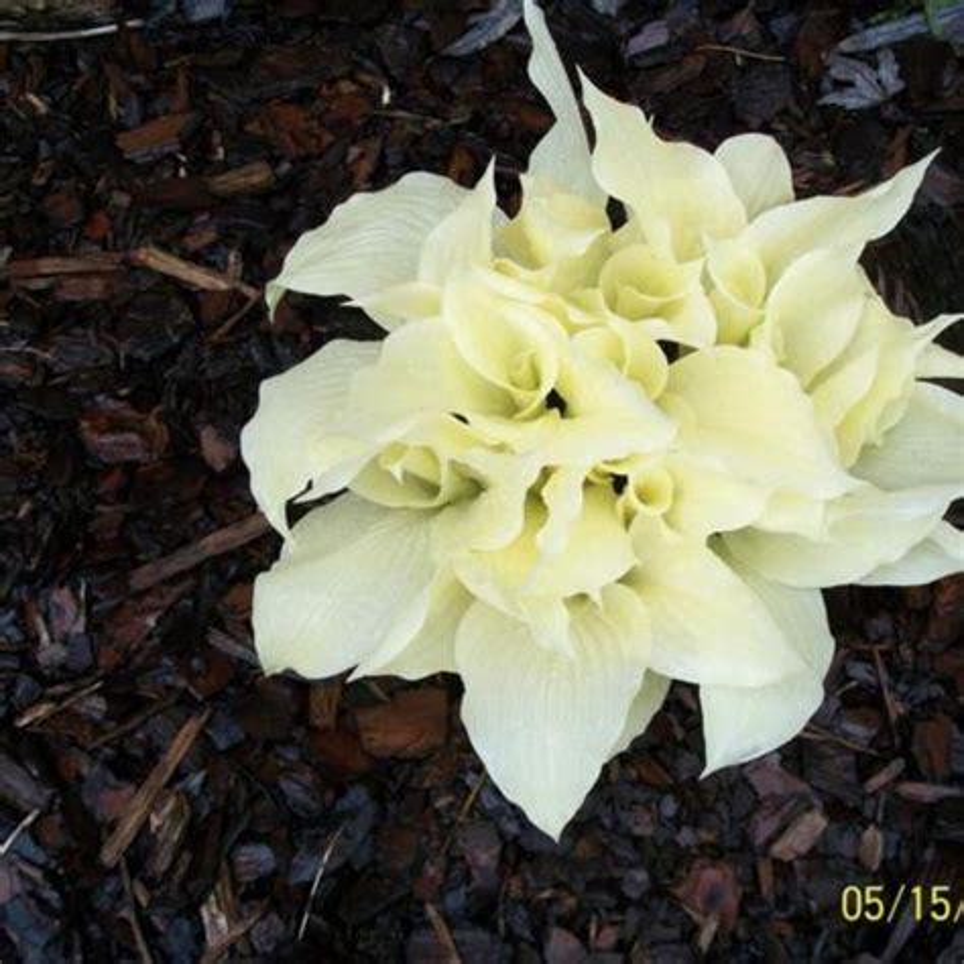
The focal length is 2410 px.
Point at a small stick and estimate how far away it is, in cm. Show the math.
Location: (151, 792)
Edge pixels: (104, 865), (204, 710)
Apparent size = √((204 − 104)² + (865 − 710)²) = 184 px
Real size ≈ 8.1 cm
Depth = focal length × real size / apparent size = 2410 × 8.1 / 184 = 106.1 cm
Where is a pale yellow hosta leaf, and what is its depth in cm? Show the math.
Location: (550, 700)
Edge pixels: (513, 800), (611, 586)
Apparent size = √((611 − 513)² + (800 − 586)²) = 235 px
Real size ≈ 8.5 cm
Depth = focal length × real size / apparent size = 2410 × 8.5 / 235 = 87.2 cm
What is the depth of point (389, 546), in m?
0.89
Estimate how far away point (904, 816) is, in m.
1.08
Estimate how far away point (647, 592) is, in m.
0.88
